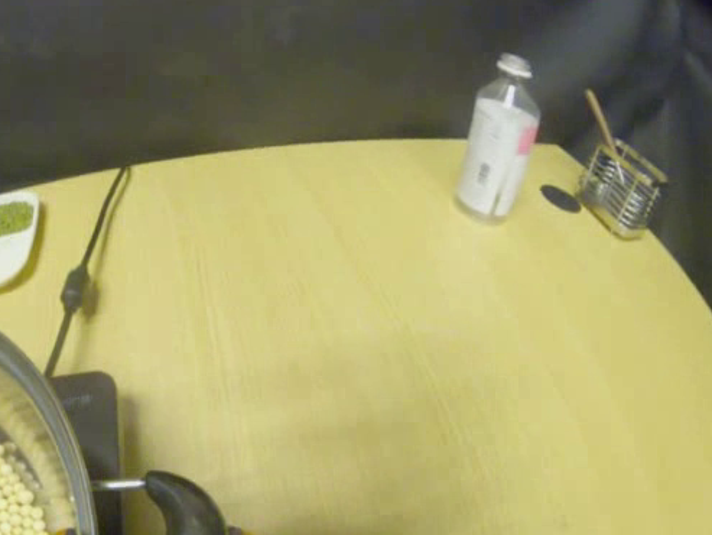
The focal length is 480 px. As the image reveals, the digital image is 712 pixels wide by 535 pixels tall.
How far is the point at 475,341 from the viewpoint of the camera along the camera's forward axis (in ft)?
1.196

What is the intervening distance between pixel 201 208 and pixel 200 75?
0.165 m

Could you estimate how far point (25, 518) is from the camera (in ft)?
0.437

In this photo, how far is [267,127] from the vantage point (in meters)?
0.516

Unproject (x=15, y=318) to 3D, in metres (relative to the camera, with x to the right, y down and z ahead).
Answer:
(-0.270, 0.040, 0.297)

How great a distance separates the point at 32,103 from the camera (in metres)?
0.360

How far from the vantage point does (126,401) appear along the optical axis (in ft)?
0.887

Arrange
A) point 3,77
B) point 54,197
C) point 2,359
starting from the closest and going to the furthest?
point 2,359 → point 3,77 → point 54,197

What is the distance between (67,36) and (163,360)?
1.170ft

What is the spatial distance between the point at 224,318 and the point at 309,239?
0.408 feet

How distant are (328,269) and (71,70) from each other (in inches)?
12.86

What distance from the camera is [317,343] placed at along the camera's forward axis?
0.336 meters

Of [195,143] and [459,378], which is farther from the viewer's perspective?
[195,143]

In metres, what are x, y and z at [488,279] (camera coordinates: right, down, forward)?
(0.125, 0.007, 0.422)

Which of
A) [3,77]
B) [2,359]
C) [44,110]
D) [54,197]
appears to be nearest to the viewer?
[2,359]

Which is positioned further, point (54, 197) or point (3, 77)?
point (54, 197)

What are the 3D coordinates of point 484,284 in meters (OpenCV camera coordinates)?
(0.120, 0.012, 0.417)

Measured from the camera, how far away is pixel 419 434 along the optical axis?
29.5 cm

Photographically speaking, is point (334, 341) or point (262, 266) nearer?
point (334, 341)

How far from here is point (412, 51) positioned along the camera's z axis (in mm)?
504

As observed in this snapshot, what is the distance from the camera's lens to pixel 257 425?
278 millimetres

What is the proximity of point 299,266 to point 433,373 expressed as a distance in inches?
5.84

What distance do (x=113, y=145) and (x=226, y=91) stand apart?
14.0cm
